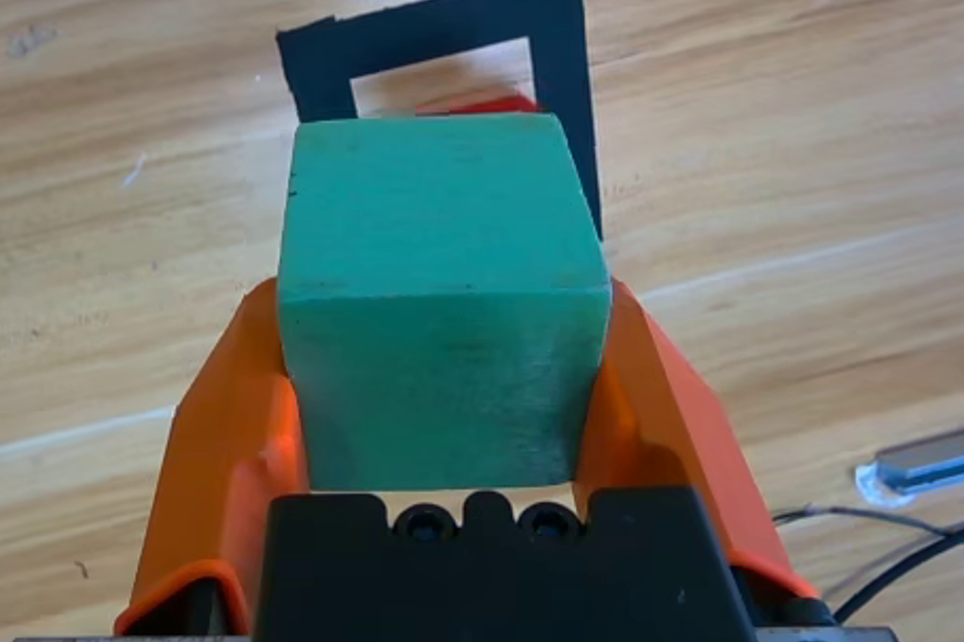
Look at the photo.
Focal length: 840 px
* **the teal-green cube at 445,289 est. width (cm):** 4
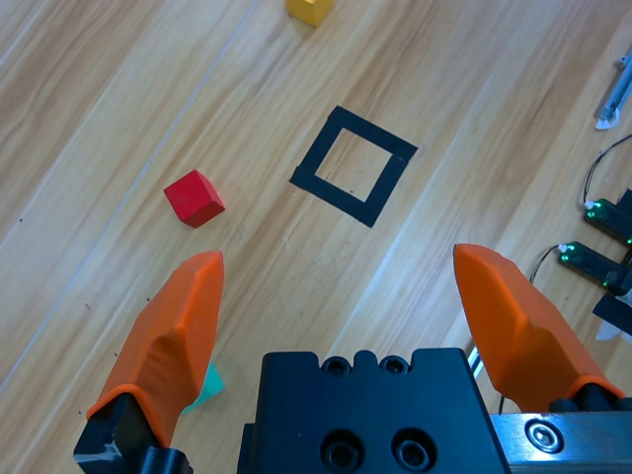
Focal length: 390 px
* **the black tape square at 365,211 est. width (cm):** 10
